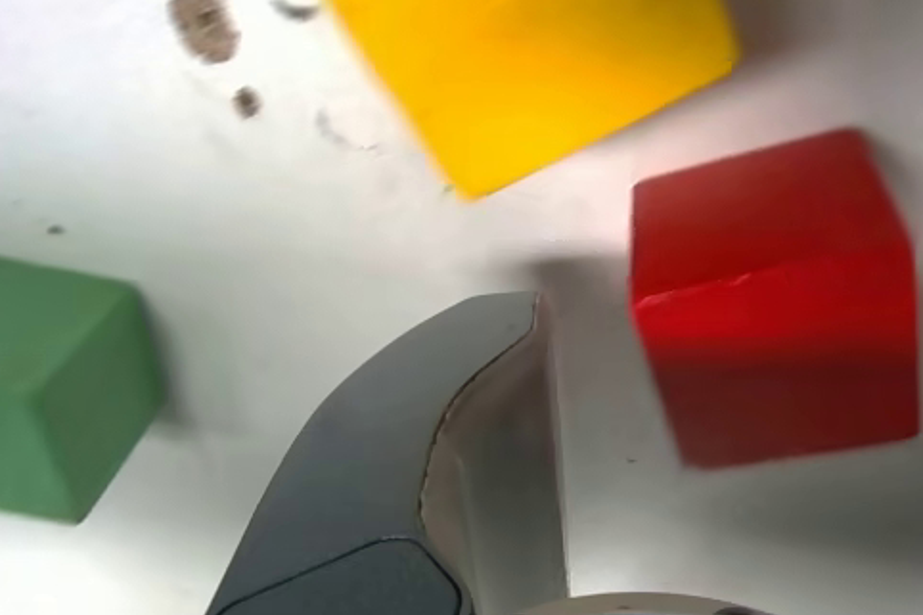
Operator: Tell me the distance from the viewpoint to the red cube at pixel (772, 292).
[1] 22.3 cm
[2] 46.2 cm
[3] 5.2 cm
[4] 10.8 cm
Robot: [4] 10.8 cm
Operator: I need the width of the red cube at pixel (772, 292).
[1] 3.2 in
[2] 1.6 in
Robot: [2] 1.6 in
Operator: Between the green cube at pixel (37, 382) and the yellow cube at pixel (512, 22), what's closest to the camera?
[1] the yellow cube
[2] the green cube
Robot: [1] the yellow cube
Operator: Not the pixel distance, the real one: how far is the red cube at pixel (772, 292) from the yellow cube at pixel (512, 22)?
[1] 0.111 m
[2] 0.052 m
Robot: [2] 0.052 m
